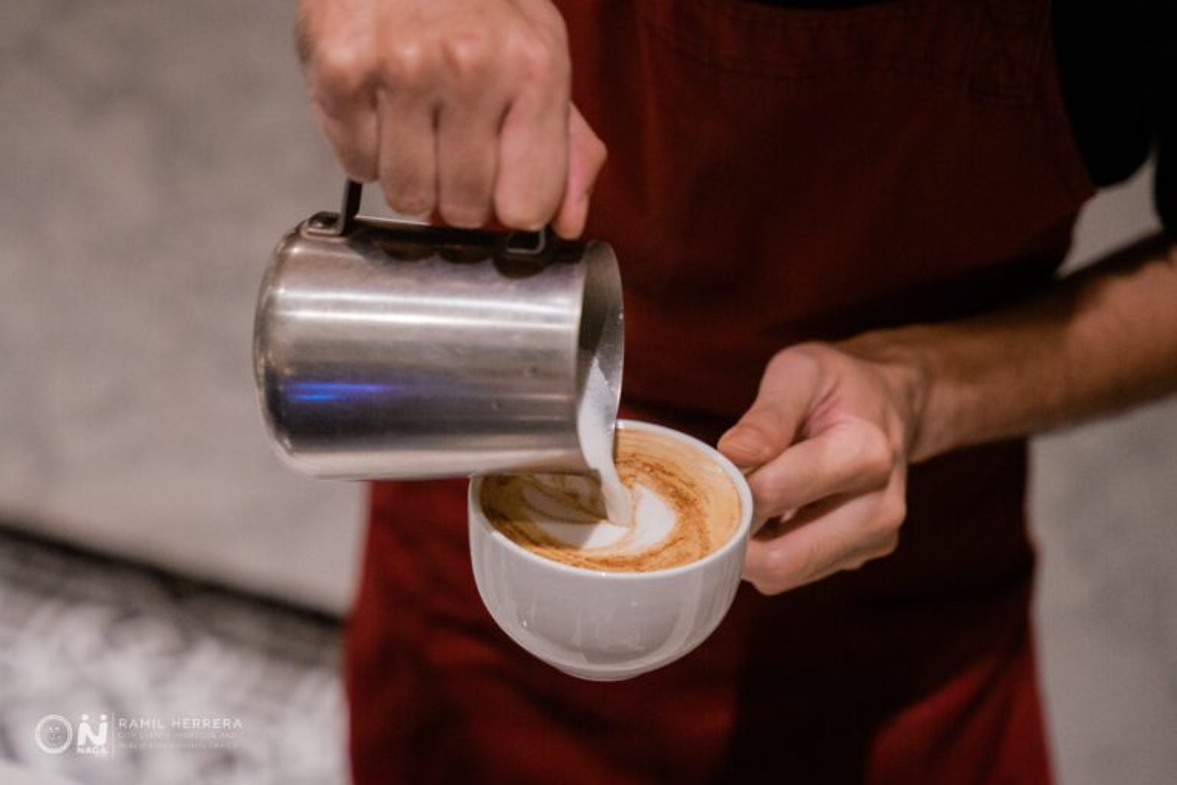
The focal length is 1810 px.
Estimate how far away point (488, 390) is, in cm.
54.9
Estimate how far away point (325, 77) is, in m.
0.533
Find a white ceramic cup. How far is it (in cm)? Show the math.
Location: (603, 598)
Edge pixels: (486, 604), (737, 583)
Size in pixels = √((737 − 486)² + (604 − 583)²) = 252 px
Actual size ≈ 8.3 cm
Distance = focal length × actual size / size in pixels = 1810 × 8.3 / 252 = 59.6 cm
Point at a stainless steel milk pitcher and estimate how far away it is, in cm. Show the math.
Location: (431, 348)
Edge pixels: (253, 348), (621, 345)
Size in pixels = √((621 − 253)² + (348 − 345)²) = 368 px
Actual size ≈ 11.2 cm
Distance = focal length × actual size / size in pixels = 1810 × 11.2 / 368 = 55.1 cm
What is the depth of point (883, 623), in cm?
79.6
